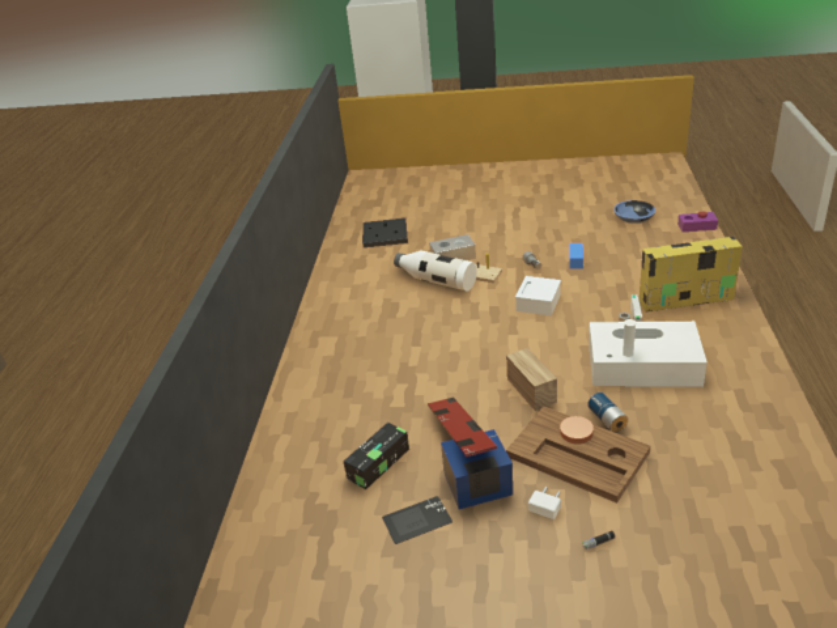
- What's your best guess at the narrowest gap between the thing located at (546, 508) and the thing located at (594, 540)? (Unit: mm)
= 54
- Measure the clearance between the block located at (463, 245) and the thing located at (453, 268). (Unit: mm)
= 18
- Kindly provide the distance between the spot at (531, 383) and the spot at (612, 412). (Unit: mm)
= 130
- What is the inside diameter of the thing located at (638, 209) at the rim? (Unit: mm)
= 82
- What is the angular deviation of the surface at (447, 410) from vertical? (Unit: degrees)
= 68
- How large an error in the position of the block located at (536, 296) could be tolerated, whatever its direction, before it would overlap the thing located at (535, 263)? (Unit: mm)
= 69
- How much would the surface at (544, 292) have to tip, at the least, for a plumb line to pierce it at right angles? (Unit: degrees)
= 0
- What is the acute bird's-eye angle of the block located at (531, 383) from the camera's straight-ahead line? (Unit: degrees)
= 20
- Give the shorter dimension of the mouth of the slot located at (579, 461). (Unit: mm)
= 38
